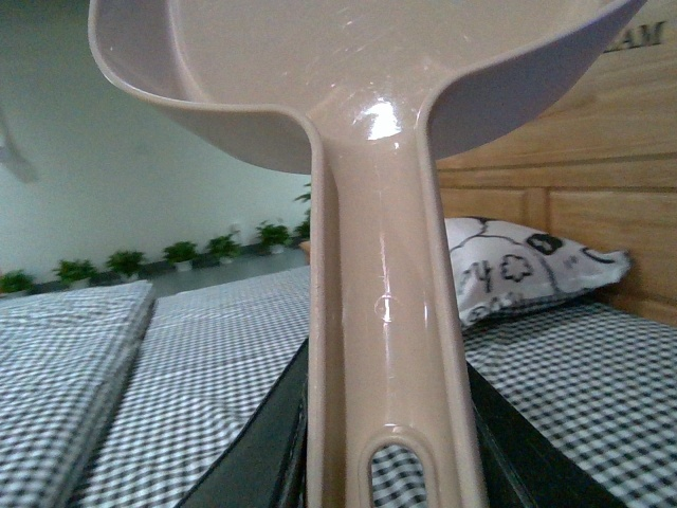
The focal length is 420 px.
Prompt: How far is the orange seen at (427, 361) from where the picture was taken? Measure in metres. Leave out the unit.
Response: not visible

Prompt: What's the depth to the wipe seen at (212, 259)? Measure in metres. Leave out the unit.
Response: not in this picture

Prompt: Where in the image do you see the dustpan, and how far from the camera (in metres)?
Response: (370, 211), 0.10 m

